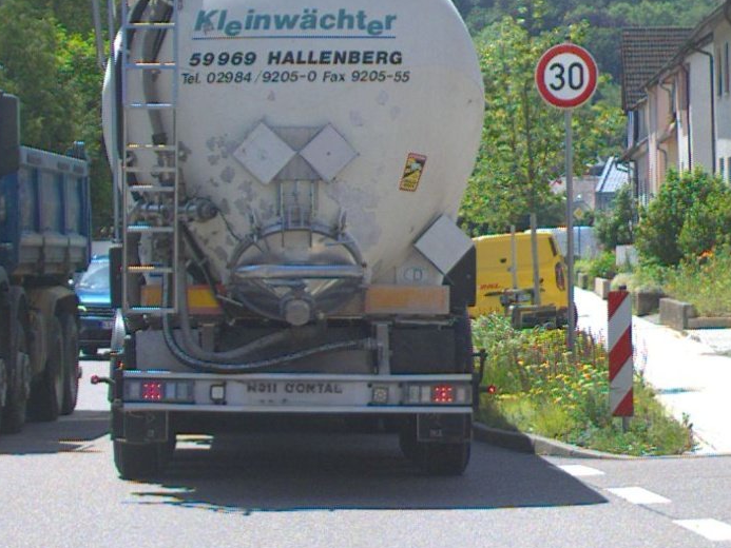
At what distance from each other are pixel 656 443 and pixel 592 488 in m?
4.66

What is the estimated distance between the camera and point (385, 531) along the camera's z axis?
20.2 metres

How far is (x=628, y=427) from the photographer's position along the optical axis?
28968mm

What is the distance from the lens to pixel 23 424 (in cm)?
3174

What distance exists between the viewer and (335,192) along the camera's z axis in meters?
22.9

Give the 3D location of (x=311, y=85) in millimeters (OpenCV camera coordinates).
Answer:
(-343, -1185, 22971)

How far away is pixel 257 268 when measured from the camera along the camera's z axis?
23.3 m

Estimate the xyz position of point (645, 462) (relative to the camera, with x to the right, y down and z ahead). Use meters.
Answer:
(2.07, 1.39, 26.78)

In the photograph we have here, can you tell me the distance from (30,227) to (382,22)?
10.3m

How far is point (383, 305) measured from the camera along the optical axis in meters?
23.6

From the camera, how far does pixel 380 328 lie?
77.8 feet

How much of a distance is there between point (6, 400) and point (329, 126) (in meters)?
9.45

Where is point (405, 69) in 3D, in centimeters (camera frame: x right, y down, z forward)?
(25, -130, 2306)

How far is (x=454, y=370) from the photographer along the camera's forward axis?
76.4ft

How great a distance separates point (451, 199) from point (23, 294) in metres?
8.76

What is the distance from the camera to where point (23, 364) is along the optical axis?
103 feet
